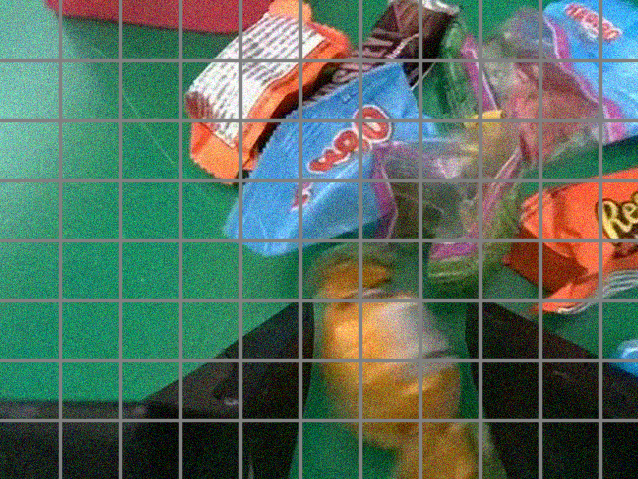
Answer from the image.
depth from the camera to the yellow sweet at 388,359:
10 cm
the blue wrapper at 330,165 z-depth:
11 cm
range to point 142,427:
4 cm
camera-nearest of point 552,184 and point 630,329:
point 630,329
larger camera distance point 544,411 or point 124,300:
point 124,300
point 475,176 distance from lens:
11 cm
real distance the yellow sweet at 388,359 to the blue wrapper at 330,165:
5 cm
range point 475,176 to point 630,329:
6 cm
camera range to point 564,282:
11 cm
